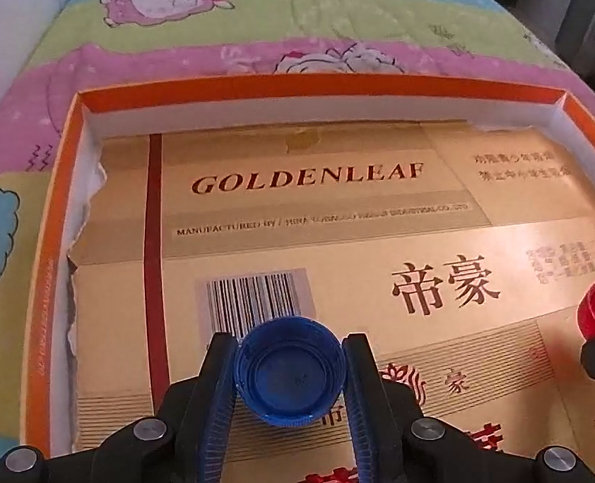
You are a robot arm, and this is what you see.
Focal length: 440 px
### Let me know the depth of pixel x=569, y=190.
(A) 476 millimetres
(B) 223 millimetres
B

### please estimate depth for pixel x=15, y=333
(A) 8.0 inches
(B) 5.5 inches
B

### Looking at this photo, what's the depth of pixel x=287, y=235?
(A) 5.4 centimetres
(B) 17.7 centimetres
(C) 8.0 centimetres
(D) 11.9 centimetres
B

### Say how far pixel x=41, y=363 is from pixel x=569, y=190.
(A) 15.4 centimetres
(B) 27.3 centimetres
B

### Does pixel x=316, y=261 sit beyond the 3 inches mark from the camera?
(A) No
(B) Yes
B

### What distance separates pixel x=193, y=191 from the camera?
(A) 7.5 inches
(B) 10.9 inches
A

